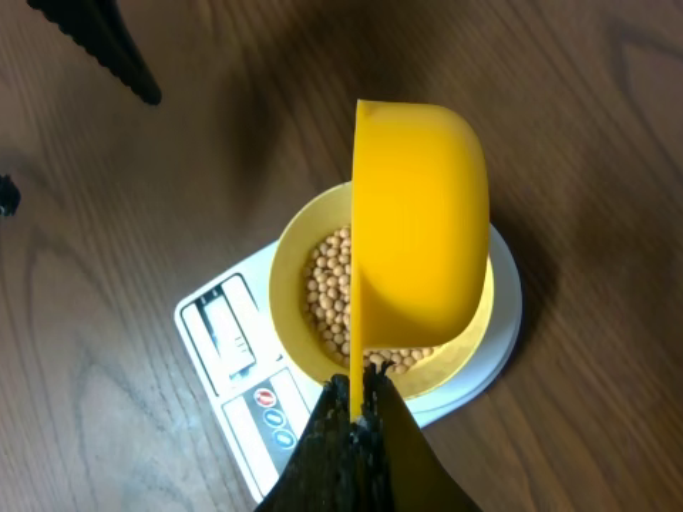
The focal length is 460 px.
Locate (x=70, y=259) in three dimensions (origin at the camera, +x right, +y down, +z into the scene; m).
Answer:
(-0.217, 0.003, 0.368)

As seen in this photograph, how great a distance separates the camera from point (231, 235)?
345 mm

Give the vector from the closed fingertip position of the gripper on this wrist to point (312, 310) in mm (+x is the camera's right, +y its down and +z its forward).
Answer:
(-18, -2, 178)

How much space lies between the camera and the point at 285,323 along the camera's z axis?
254 mm

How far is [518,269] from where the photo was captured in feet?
1.019

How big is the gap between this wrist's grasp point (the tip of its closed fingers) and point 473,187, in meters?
0.056

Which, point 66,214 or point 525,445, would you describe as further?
point 66,214

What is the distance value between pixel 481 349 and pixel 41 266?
34.3 cm

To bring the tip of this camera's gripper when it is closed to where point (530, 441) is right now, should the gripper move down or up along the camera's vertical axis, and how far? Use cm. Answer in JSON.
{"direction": "down", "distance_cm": 8.3}

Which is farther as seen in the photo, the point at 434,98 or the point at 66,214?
the point at 66,214

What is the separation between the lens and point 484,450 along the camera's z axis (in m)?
0.293

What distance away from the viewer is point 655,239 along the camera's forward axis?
0.300m

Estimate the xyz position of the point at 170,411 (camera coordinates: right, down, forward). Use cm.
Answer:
(-12.3, 11.1, 33.0)

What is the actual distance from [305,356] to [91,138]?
28.0cm

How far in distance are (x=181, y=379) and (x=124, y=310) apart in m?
0.071

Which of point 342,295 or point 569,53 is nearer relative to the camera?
point 342,295

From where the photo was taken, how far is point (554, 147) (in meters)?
0.322

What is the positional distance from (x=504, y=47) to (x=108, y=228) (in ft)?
1.104

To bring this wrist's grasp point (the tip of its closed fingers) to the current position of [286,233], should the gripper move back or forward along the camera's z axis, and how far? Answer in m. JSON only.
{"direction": "forward", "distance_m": 0.159}

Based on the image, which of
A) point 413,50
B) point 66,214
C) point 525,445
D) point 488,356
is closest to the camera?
point 488,356

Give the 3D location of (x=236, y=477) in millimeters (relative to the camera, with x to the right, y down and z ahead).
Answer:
(-71, 151, 314)

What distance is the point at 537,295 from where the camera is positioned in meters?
0.305

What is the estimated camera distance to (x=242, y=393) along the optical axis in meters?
0.307

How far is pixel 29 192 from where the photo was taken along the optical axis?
38.8 cm

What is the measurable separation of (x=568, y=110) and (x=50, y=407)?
0.439m

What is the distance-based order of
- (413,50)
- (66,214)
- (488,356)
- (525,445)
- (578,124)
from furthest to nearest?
(66,214), (413,50), (578,124), (525,445), (488,356)

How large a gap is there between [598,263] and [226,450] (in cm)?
28.1
